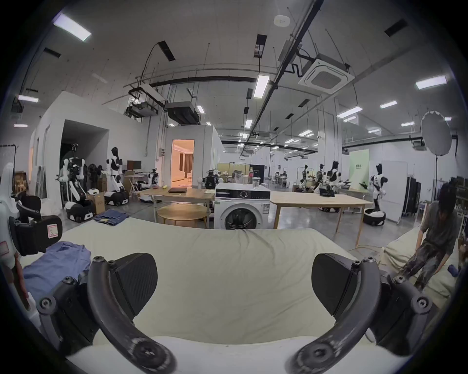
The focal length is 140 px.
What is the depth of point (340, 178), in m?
3.30
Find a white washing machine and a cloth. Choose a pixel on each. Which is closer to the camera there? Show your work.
White washing machine: pixel (241, 205), depth ≈ 140.5 cm
Cloth: pixel (114, 220), depth ≈ 82.2 cm
Compare the depths: 82.2 < 140.5
Closer: cloth
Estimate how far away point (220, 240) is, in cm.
86.0
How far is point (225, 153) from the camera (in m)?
7.77
